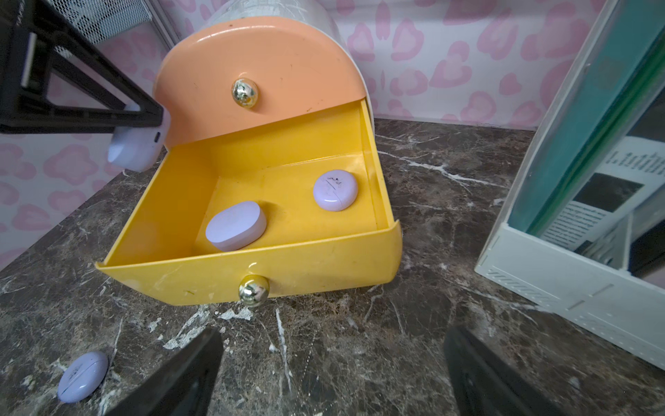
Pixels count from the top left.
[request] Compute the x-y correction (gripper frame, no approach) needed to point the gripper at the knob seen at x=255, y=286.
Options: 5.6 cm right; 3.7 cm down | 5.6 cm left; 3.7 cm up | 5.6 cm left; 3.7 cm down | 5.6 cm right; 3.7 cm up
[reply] 5.6 cm left; 3.7 cm down
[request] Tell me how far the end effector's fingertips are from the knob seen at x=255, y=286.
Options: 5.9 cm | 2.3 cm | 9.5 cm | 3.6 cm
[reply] 9.5 cm
